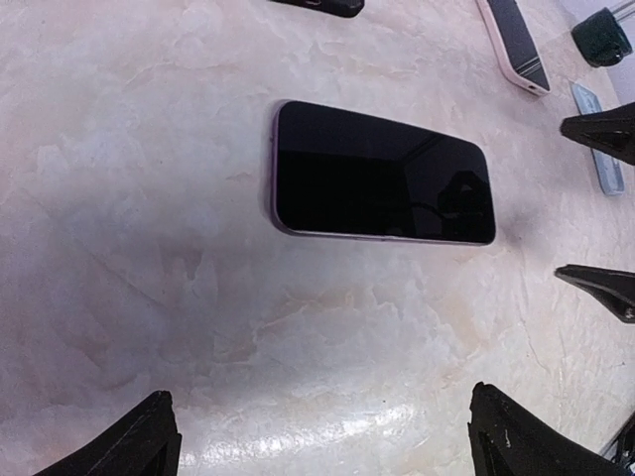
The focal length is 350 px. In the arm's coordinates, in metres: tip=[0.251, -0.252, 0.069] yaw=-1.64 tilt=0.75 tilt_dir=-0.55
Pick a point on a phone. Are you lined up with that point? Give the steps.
Phone: at (358, 176)
Spot straight below the gripper: (267, 374)
Offset right in the image ≈ 0.045 m
Offset up in the image ≈ 0.097 m
Image right, in the arm's axes = (cos(yaw), sin(yaw)) = (cos(-1.64), sin(-1.64)) = (-0.069, -0.998)
Image up, in the arm's axes = (-sin(yaw), cos(yaw)) = (0.998, -0.069)
Move = offset right × image right + offset up × image up = 0.045 × (-0.069, -0.998) + 0.097 × (0.998, -0.069) = (0.094, -0.052) m
Target = tip + move = (0.251, -0.252) + (0.094, -0.052) = (0.345, -0.304) m
Distance to move = √(0.094² + (-0.052)²) = 0.107 m
Lined up (within 0.02 m)? 0.107 ≥ 0.02, so no
